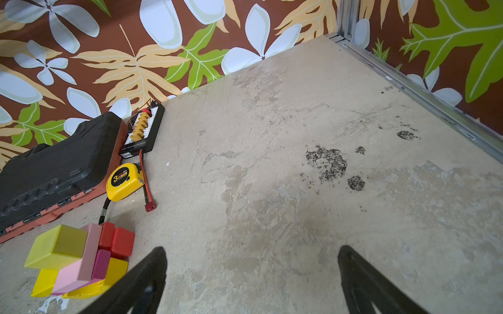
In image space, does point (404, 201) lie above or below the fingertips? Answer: Point (404, 201) appears above the fingertips in the 2D image.
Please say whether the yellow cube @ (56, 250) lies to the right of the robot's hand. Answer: no
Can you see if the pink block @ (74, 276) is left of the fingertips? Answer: yes
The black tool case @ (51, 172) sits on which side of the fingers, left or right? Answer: I'm going with left.
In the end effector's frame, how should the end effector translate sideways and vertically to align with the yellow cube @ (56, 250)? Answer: To line the gripper up with the yellow cube @ (56, 250) in its own frame, it should move 19.1 cm to the left and 6.9 cm down.
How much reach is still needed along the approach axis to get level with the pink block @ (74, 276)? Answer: 5.1 cm from the fingertips.
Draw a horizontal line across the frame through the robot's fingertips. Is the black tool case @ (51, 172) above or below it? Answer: The black tool case @ (51, 172) appears above the robot's fingertips in the frame.
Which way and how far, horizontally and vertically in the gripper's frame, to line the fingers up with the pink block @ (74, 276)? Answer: The in-plane displacement from the gripper axis to the pink block @ (74, 276) amounts to 18.3 cm to the left and 10.0 cm down.
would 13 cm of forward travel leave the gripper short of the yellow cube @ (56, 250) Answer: no
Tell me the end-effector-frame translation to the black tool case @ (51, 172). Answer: It's 35.5 cm to the left, 8.0 cm down and 21.2 cm forward in the gripper's frame.
